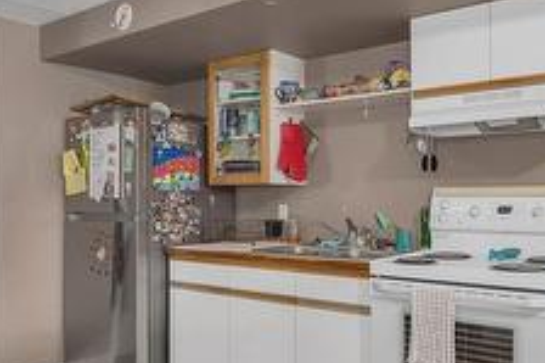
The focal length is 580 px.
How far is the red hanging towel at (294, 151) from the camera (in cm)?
347.1
